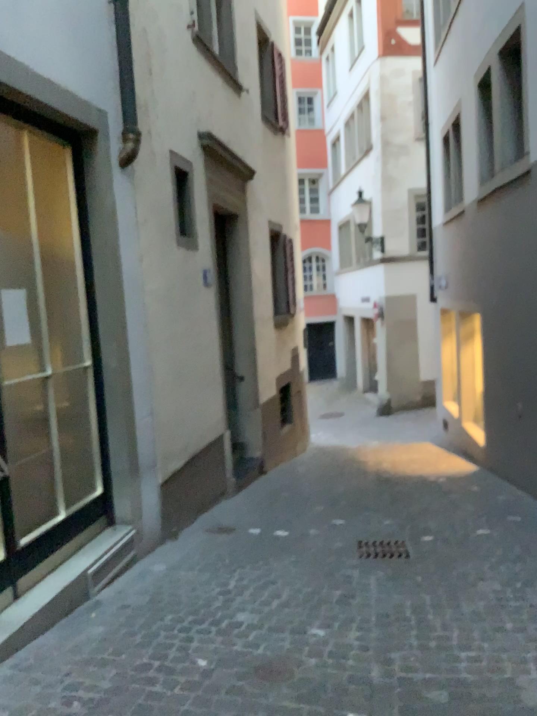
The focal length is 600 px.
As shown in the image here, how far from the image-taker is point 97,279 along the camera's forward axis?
391 centimetres

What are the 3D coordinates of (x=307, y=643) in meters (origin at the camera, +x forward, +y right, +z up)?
(2.86, 0.19, -1.39)

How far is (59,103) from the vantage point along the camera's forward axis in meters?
3.22

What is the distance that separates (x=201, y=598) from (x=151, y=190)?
284 centimetres

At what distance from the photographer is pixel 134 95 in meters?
4.30

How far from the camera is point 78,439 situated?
375cm

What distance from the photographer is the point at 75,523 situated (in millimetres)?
3594

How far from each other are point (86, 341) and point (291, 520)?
2.20 metres

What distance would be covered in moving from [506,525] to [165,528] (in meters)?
2.58

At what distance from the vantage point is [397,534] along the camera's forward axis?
453cm

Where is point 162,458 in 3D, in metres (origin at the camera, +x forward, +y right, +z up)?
(4.59, -0.80, -0.83)

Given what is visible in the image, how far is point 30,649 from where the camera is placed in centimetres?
278

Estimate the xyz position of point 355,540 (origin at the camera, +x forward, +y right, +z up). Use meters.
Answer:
(4.43, 0.65, -1.39)

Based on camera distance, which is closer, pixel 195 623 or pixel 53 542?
pixel 195 623

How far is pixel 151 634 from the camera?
116 inches

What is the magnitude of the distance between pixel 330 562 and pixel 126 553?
1.33 m

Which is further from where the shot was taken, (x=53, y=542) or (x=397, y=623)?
(x=53, y=542)

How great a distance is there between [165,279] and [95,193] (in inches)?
37.3

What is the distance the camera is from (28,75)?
3.00 metres

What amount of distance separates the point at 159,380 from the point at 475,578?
2.49 metres
